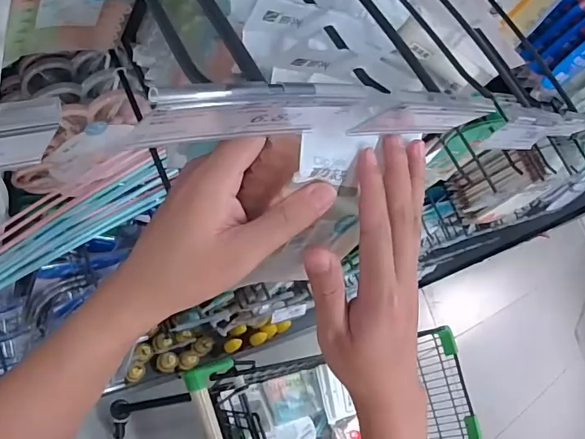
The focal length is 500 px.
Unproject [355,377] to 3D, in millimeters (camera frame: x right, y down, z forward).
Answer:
(43, 101, 314)

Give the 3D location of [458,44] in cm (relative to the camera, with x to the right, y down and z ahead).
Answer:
(19.0, -19.8, 52.0)

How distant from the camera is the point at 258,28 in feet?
1.028

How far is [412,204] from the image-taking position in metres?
0.319

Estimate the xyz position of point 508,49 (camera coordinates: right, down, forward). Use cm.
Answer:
(25.4, -20.0, 52.1)

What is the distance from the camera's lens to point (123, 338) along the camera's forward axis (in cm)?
29.4

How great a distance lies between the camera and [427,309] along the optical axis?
257.7 cm

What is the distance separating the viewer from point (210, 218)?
0.274 metres

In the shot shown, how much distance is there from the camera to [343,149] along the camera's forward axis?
0.949 ft

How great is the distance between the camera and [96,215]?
0.612 metres

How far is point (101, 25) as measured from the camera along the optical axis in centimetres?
39.9

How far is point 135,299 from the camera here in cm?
28.5
